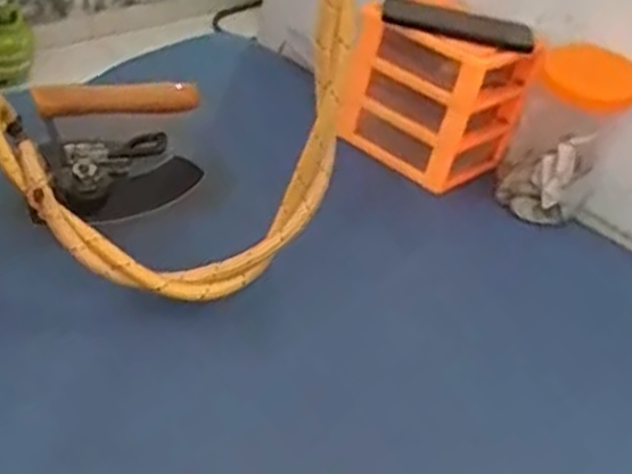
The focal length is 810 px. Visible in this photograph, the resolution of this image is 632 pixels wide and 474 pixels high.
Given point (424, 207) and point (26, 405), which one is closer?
point (26, 405)

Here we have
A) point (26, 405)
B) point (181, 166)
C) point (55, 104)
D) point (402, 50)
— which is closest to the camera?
point (26, 405)

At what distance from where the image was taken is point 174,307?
0.71 meters

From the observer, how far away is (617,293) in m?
0.98

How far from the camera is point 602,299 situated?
984 mm

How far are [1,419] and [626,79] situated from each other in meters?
0.69

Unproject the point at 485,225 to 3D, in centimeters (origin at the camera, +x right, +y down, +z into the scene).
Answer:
(20.1, -1.2, 100.9)

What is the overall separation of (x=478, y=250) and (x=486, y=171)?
0.312 feet

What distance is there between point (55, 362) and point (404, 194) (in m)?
0.49

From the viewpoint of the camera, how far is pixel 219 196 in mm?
896

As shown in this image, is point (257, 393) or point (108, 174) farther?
point (108, 174)

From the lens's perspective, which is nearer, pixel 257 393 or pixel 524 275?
pixel 257 393

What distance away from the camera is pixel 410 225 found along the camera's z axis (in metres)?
0.99

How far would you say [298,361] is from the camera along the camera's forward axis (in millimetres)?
689

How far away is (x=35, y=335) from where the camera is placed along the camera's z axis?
26.21 inches

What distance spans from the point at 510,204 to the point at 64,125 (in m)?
0.51

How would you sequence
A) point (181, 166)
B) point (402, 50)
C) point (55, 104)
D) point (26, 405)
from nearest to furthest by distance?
point (26, 405) < point (55, 104) < point (181, 166) < point (402, 50)

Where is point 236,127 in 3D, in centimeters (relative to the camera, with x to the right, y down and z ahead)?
(-9.1, -12.2, 91.5)

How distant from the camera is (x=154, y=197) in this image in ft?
2.80

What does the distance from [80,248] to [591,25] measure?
61.6cm

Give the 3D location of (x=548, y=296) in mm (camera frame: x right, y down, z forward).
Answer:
(270, 72, 989)

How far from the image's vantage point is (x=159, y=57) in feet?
3.84

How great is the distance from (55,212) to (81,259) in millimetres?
49
